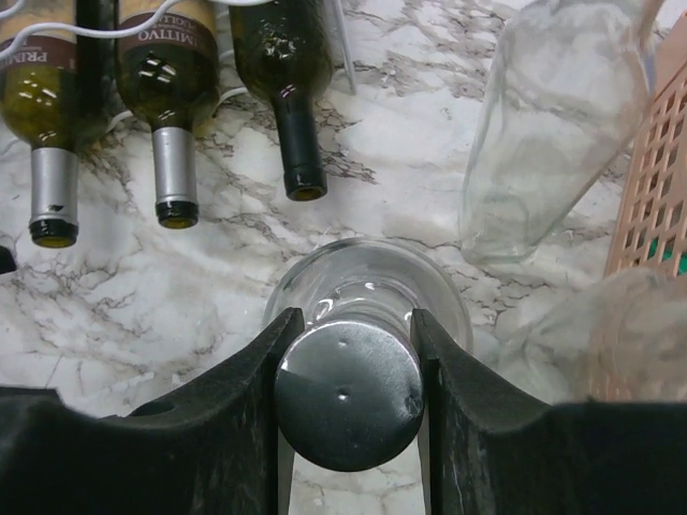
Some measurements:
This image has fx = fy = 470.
Query: Tell me if the surface at column 260, row 89 is beyond 72 cm from the camera.
Result: no
Query: Find the distance between the surface at column 456, row 143 and the camera. Measure in cm. Tell me briefly.
Result: Close to 36.8 cm.
Query: How far is the surface at column 368, row 320 from where the picture was taken? Measure in cm. Tell me briefly.
Result: 9.9 cm.
